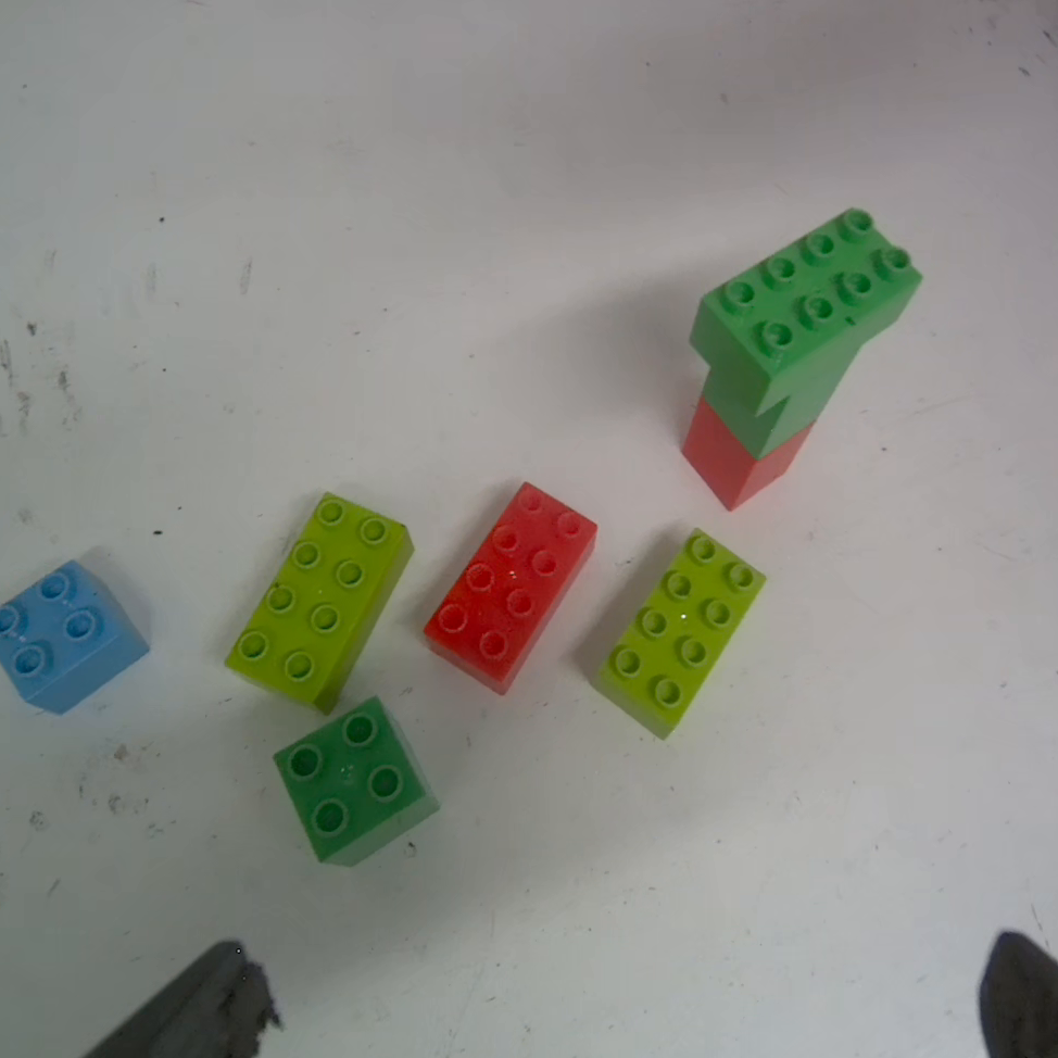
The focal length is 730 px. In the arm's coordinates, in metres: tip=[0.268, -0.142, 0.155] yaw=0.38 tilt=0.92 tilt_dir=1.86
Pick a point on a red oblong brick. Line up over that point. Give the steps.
Red oblong brick: pixel (487, 622)
Where the gripper would land: (572, 952)
Gap right in the picture ~ -0.032 m
Gap up in the picture ~ 0.093 m
Picture right, in the arm's axes = (cos(yaw), sin(yaw)) = (cos(0.38), sin(0.38)) = (0.929, 0.371)
Picture up, in the arm's axes = (-sin(yaw), cos(yaw)) = (-0.371, 0.929)
Move = gap right * picture right + gap up * picture up = -0.032 * (0.929, 0.371) + 0.093 * (-0.371, 0.929) = (-0.064, 0.075) m
Target = tip + move = (0.268, -0.142) + (-0.064, 0.075) = (0.204, -0.067) m
Length of the move = sqrt((-0.064)**2 + 0.075**2) = 0.099 m
Lined up to begin with (within 0.02 m)? 0.099 >= 0.02, so no
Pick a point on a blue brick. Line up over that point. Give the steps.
Blue brick: pixel (60, 637)
Where the gripper would land: (572, 952)
Gap right in the picture ~ -0.163 m
Gap up in the picture ~ 0.083 m
Picture right, in the arm's axes = (cos(yaw), sin(yaw)) = (cos(0.38), sin(0.38)) = (0.929, 0.371)
Picture up, in the arm's axes = (-sin(yaw), cos(yaw)) = (-0.371, 0.929)
Move = gap right * picture right + gap up * picture up = -0.163 * (0.929, 0.371) + 0.083 * (-0.371, 0.929) = (-0.182, 0.017) m
Target = tip + move = (0.268, -0.142) + (-0.182, 0.017) = (0.086, -0.125) m
Length of the move = sqrt((-0.182)**2 + 0.017**2) = 0.183 m
Lined up to begin with (within 0.02 m)? 0.183 >= 0.02, so no
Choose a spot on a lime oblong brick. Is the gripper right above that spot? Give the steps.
Lime oblong brick: pixel (299, 645)
Where the gripper would land: (572, 952)
Gap right in the picture ~ -0.091 m
Gap up in the picture ~ 0.084 m
Picture right, in the arm's axes = (cos(yaw), sin(yaw)) = (cos(0.38), sin(0.38)) = (0.929, 0.371)
Picture up, in the arm's axes = (-sin(yaw), cos(yaw)) = (-0.371, 0.929)
Move = gap right * picture right + gap up * picture up = -0.091 * (0.929, 0.371) + 0.084 * (-0.371, 0.929) = (-0.116, 0.044) m
Target = tip + move = (0.268, -0.142) + (-0.116, 0.044) = (0.152, -0.098) m
Length of the move = sqrt((-0.116)**2 + 0.044**2) = 0.124 m
Lined up (within 0.02 m)? 0.124 >= 0.02, so no
